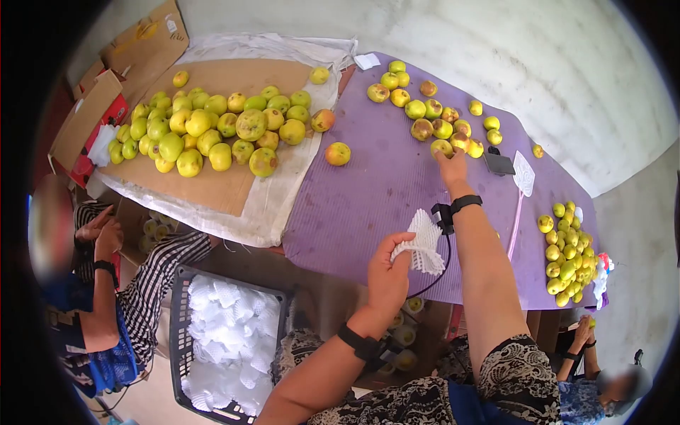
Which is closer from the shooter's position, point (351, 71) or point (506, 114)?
point (351, 71)

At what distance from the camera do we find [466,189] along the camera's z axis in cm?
41.7

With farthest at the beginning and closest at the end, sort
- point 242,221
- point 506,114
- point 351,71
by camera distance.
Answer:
point 506,114 > point 351,71 > point 242,221

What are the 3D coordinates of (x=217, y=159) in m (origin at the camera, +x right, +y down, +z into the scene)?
(-0.316, -0.133, 0.390)

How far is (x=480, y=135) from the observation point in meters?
0.676

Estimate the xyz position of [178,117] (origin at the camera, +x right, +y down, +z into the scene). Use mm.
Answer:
(-424, -237, 329)

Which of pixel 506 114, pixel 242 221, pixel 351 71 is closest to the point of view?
pixel 242 221

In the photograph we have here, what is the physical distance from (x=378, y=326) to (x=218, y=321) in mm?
545

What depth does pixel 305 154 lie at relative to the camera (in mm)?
492

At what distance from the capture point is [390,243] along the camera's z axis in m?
0.329

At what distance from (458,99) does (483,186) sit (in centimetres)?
40.1

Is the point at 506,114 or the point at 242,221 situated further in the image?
the point at 506,114

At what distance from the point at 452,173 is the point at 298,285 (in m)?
0.652

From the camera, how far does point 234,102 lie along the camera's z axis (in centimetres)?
44.5

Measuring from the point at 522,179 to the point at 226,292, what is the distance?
1.071 metres

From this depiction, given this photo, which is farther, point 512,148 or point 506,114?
point 506,114

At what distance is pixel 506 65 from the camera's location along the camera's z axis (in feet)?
1.755

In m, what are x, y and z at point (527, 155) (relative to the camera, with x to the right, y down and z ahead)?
(0.742, -0.285, 0.723)

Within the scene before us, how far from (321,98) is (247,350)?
2.631ft

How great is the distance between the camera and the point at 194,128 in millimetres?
347

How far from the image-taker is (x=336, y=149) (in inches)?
18.00

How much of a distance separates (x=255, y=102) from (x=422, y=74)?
0.646m

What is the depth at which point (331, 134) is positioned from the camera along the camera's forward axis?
0.520 meters
